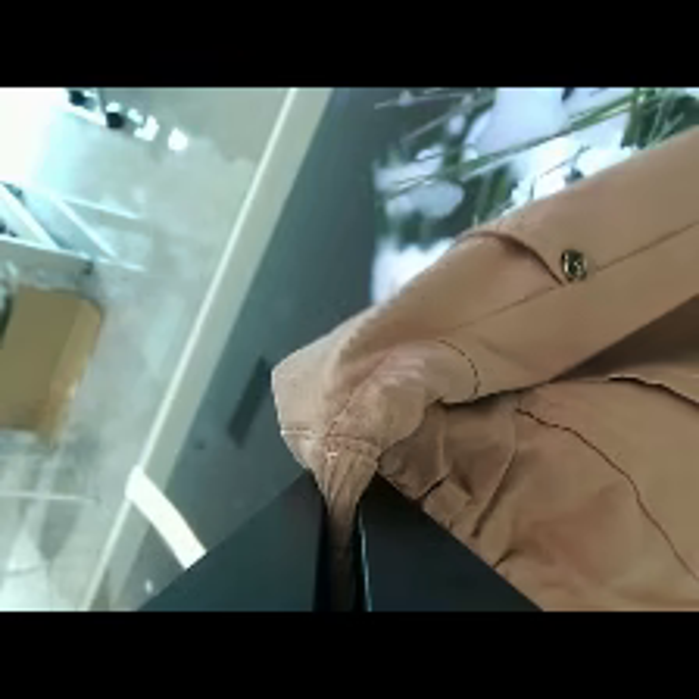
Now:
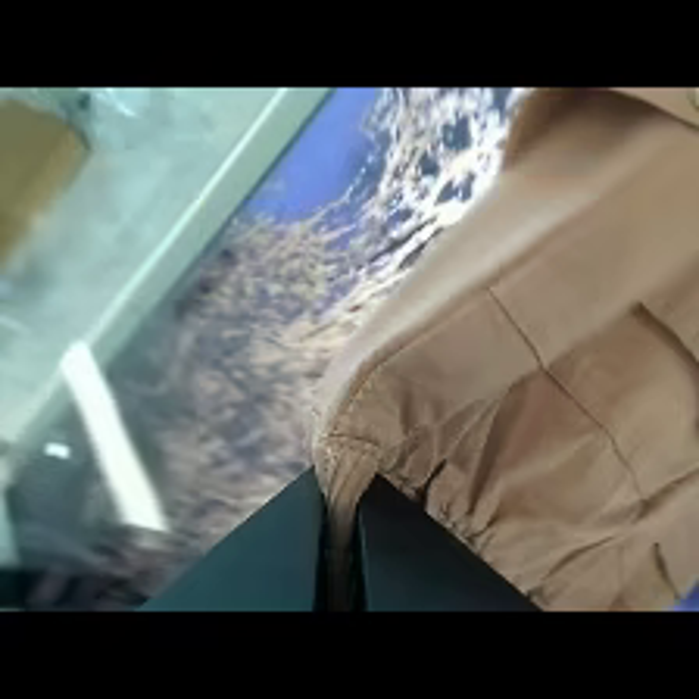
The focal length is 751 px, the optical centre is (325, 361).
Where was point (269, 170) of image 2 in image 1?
[240, 316]
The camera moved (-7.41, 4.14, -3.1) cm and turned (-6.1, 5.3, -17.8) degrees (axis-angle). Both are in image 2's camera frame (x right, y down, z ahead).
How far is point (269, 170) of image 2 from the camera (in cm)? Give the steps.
In image 1: (240, 316)
Lens distortion: small
Without the rotation = (240, 316) rotated by (6.1, -5.3, 17.8) degrees = (199, 199)
Shift in x = 199 - 269 = -70 px
Pixels from centre = 199 - 325 = -126 px
Depth = (focal length · move right - pixels from centre · move ahead) / shift = (751 · (-7.41) - (-126) · (-3.1)) / (-70) = (-5564.91 - 390.6) / (-70) = -5955.51 / (-70) = 85.1 cm
